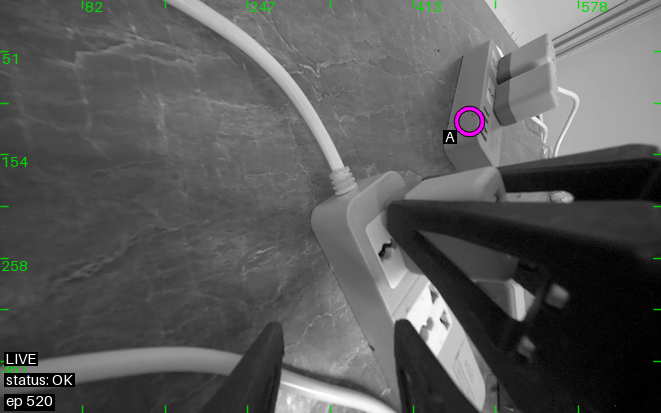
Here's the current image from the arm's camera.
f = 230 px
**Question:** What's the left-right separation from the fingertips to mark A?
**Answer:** right 0.130 m

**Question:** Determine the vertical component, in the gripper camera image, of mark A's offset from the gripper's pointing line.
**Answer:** up 0.053 m

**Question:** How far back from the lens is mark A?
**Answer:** approximately 0.221 m

